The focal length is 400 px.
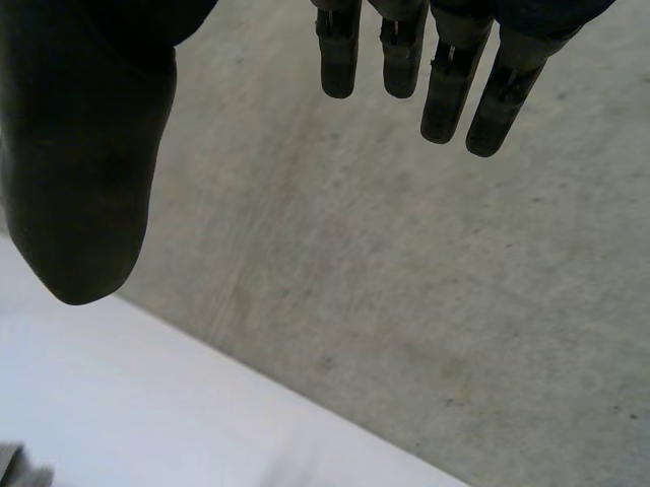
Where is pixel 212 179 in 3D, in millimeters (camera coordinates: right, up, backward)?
(-192, 108, -708)

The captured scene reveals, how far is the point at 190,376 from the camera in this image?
605 mm

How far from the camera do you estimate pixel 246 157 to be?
692 millimetres

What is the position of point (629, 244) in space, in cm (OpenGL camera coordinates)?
(43.7, -0.6, -56.2)

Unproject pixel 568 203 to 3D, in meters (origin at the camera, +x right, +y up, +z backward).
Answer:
(0.359, 0.053, -0.578)

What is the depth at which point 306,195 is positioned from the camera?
2.195ft

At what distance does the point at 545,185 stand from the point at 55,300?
797 mm

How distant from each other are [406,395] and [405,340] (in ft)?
0.293

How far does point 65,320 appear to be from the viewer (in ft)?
2.024

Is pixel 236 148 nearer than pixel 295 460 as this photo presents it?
No

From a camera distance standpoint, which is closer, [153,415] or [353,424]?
[153,415]

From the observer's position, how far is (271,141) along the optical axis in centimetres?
68.0

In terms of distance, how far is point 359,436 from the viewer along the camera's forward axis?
63.0 centimetres

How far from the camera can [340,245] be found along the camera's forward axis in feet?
2.160

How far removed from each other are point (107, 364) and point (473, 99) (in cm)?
65.8

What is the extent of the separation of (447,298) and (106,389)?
0.496 m

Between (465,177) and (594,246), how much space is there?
0.207m

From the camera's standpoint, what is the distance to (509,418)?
1.991ft

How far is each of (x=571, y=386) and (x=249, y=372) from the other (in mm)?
502

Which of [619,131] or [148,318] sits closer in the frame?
[619,131]

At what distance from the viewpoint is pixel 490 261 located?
1.988ft
